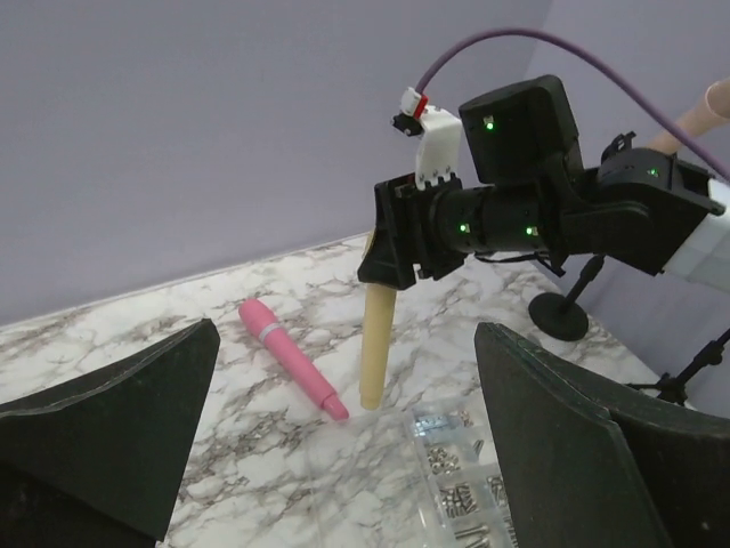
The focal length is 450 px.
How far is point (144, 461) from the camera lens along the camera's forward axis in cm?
10.0

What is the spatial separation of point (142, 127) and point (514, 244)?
0.484 meters

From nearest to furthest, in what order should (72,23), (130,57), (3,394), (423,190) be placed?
(423,190)
(72,23)
(130,57)
(3,394)

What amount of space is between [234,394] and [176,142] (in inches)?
13.80

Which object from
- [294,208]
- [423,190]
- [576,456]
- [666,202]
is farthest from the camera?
[294,208]

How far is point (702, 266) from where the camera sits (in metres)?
0.286

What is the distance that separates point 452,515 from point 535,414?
1.682 feet

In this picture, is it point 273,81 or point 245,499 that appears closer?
point 245,499

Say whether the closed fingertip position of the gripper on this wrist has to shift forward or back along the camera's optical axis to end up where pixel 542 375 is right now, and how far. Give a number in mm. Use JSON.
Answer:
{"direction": "back", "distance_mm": 52}

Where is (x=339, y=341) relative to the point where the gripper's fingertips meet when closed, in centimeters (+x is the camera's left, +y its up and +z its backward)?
(3.9, -8.0, -55.7)

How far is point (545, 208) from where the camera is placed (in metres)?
0.323

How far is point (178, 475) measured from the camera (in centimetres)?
11.9

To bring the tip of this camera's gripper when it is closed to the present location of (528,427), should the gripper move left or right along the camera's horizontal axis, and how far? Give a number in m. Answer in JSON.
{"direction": "right", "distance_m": 0.044}

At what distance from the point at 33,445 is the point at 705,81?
0.852 m

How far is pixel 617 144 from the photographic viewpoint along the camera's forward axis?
659 millimetres

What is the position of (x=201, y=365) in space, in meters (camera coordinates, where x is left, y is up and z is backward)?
(0.051, -0.027, -0.137)

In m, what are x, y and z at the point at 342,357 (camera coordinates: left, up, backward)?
(0.039, -0.120, -0.685)

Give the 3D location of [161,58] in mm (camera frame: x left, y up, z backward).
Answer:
(244, 261, -523)

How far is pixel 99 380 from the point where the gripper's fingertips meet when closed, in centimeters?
7.5

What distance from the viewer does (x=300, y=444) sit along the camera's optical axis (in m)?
0.576

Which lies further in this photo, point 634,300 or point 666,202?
point 634,300

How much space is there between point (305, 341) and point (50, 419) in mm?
629

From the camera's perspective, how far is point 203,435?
22.14 inches

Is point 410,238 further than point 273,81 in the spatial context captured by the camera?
No

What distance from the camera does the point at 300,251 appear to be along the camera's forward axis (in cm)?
84.3

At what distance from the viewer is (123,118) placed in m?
0.543

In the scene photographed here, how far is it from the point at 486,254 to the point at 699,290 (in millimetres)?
555
